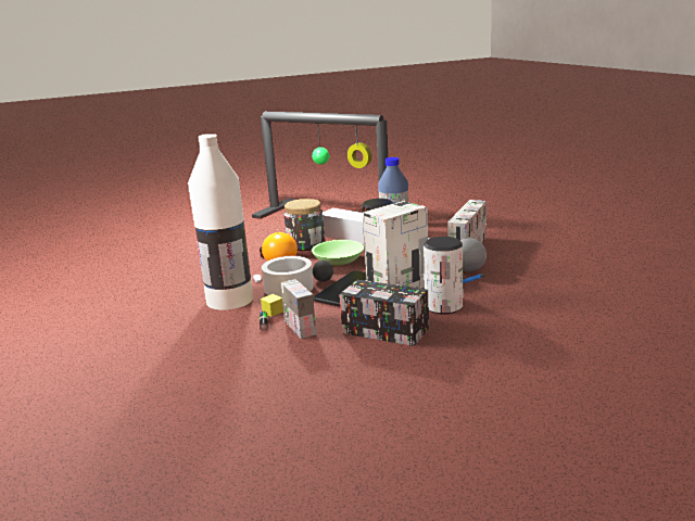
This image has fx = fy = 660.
From the camera, how far is the ball @ (472, 255), in meters? Leave out the unit. -> 1.27
is the jar @ (304, 223) more distant from the lens than the box @ (395, 244) -> yep
Tell me the distance from the viewpoint to point (336, 204). I need it in meters. Leave out the unit. -> 1.82
how far is it the box @ (395, 244) to the jar @ (304, 223)
I need it in meters. Leave out the unit. -> 0.33
